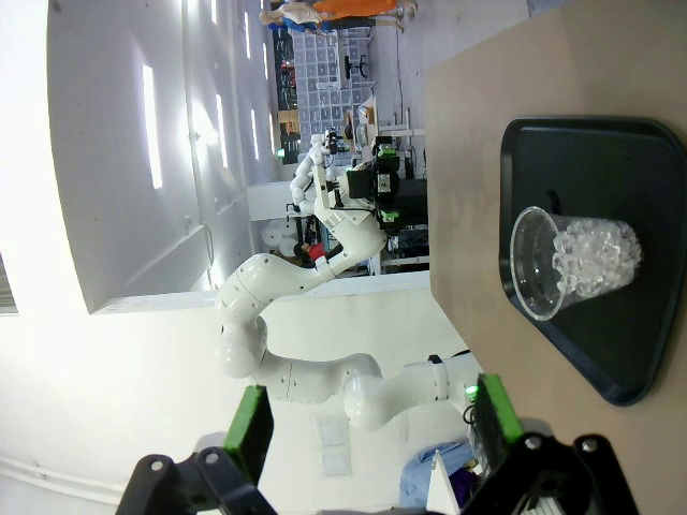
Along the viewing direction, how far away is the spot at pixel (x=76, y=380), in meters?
1.356 meters

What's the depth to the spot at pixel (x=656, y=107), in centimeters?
23.3 centimeters

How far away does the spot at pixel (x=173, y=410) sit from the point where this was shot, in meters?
1.380 meters

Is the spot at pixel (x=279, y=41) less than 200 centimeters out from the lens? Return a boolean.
false

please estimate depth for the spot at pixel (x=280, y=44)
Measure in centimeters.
482.3 centimeters

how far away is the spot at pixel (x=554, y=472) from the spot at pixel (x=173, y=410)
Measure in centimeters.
155.6 centimeters

